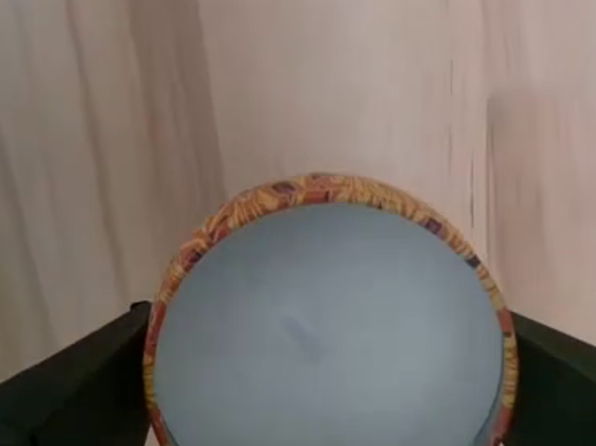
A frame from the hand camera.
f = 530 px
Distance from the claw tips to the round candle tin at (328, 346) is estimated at 21 mm.
